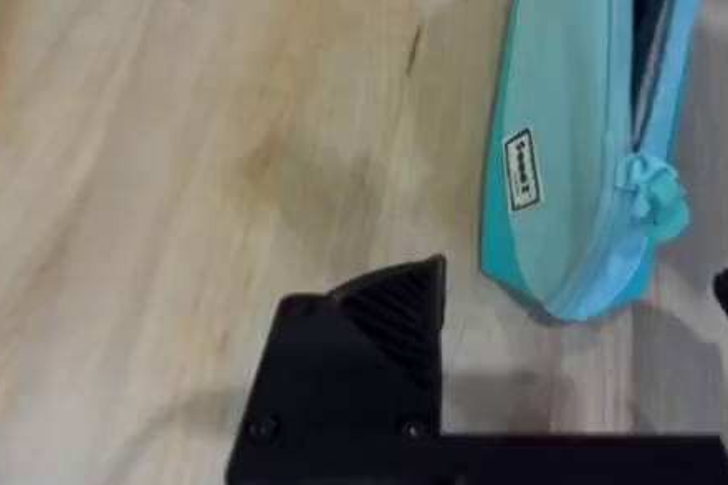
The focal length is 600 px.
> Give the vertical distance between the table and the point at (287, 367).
17.3 cm.
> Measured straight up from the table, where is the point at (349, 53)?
0.0 cm.
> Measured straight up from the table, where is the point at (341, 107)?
0.0 cm.
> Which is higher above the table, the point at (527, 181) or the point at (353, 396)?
The point at (353, 396).
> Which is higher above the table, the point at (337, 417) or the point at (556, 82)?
The point at (337, 417).
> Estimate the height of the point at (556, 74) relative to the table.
8.0 cm.
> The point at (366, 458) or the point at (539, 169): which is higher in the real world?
The point at (366, 458).
